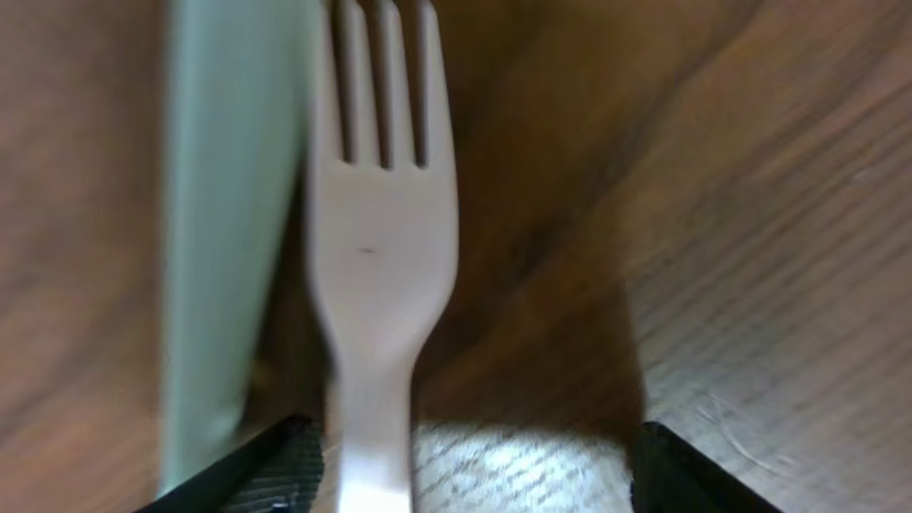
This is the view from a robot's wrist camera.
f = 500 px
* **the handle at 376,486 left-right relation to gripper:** left
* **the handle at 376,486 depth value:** 4.0 in
